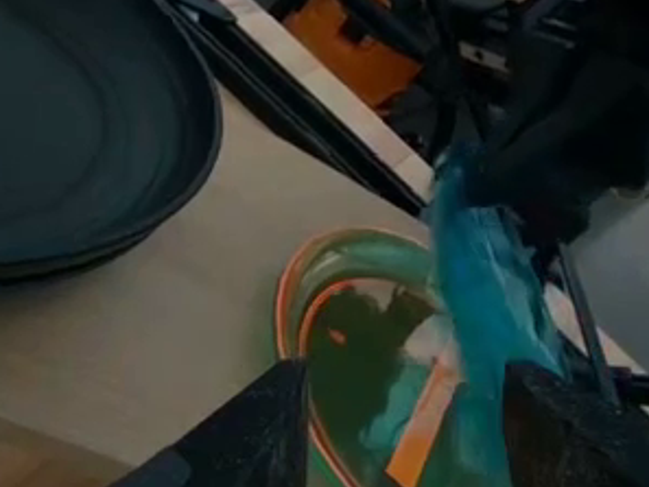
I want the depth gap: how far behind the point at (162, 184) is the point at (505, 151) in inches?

roughly 2.3 inches

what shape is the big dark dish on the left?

it's round with a raised rim.

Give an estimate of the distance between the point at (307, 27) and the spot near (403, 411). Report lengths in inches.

roughly 94.2 inches

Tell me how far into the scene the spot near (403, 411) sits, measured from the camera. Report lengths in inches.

roughly 10.2 inches

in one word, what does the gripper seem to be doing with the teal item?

wiping

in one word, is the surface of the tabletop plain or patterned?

plain

